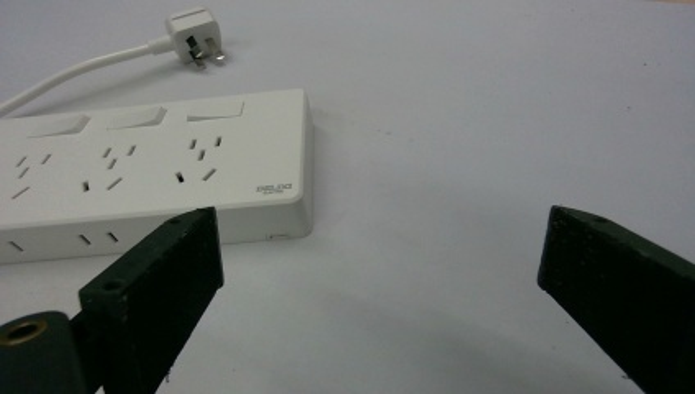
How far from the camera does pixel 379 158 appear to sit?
0.19m

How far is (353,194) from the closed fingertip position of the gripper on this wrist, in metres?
0.07

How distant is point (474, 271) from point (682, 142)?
14.0 cm

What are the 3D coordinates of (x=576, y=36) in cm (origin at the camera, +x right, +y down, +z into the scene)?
(17.2, -12.0, 26.5)

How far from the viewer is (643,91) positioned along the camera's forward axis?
21.3 cm

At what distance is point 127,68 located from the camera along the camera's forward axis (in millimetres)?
291

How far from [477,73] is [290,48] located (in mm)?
148

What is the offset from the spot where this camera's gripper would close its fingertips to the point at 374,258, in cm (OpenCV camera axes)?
(0.3, 2.0, 3.9)

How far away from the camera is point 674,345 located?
0.06m

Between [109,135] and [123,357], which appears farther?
[109,135]

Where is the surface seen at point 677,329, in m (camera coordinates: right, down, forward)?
(0.058, 0.023, 0.062)

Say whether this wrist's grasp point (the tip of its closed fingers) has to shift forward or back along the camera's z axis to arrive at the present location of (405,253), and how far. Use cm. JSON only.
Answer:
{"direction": "forward", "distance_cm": 4.0}

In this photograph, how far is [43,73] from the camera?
0.975ft

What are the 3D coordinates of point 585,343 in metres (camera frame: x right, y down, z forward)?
(0.082, 0.051, 0.122)

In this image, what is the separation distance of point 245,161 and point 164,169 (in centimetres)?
3.8

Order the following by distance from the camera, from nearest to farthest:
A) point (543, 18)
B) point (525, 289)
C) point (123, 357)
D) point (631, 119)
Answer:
1. point (123, 357)
2. point (525, 289)
3. point (631, 119)
4. point (543, 18)

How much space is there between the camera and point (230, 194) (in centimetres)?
15.1

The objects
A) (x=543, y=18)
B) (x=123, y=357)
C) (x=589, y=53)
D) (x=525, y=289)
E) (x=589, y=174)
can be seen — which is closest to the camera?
(x=123, y=357)

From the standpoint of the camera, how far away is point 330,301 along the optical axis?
0.461ft

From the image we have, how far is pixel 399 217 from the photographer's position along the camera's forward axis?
16.6cm

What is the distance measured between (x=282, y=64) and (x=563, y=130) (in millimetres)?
196

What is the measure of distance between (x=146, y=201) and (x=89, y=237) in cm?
3.1

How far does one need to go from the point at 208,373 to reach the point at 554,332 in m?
0.12

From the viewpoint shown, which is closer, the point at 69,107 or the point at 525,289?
the point at 525,289

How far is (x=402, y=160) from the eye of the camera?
0.19m

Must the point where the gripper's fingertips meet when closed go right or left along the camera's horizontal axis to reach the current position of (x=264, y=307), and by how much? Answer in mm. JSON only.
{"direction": "left", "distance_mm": 41}

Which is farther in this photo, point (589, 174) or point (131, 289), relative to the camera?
point (589, 174)
